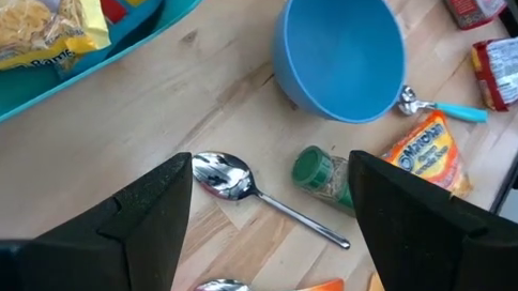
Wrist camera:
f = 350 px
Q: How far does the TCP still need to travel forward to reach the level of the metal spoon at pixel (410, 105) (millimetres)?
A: It's 318 mm.
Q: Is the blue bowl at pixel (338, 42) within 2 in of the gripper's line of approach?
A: No.
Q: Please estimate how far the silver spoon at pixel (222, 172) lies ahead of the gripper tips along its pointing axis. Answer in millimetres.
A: Approximately 186 mm.
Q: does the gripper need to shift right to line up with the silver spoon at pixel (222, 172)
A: No.
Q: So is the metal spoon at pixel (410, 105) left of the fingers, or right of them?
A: Easy: right.
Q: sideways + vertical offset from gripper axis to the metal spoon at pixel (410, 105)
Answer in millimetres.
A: To center the metal spoon at pixel (410, 105) on the tool axis, the gripper moves 205 mm to the right and 96 mm down.
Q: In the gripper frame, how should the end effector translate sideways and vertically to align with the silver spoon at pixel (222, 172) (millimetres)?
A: It's 28 mm to the left and 115 mm down in the gripper's frame.
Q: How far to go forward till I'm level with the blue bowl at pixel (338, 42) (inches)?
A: Around 12.0 in to go.
